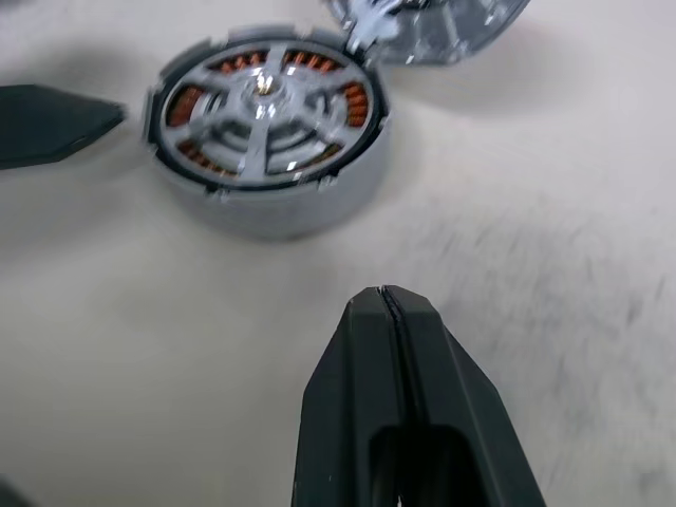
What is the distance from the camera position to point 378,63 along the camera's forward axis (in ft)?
0.549

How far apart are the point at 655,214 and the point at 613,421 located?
0.281 feet

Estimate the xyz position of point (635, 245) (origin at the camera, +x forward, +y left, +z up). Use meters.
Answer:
(0.154, -0.113, 0.003)

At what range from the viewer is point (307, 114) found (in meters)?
0.160

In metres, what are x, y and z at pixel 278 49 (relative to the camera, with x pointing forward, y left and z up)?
(0.178, 0.023, 0.088)

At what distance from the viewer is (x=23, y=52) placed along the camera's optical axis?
0.214 metres

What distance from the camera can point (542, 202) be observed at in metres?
0.164

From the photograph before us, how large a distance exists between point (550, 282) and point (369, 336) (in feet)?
0.344

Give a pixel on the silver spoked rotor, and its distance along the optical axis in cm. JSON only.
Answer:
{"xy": [262, 101], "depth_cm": 16.4}

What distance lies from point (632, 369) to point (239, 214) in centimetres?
13.9

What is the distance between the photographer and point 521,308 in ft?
0.468

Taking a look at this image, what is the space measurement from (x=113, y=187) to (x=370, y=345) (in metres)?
0.146

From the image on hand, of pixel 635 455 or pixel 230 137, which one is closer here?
pixel 635 455

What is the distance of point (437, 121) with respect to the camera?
0.187 metres

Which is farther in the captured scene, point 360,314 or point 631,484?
point 631,484

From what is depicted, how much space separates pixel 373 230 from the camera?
160mm

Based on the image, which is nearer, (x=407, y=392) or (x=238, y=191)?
(x=407, y=392)

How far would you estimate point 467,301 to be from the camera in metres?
0.144
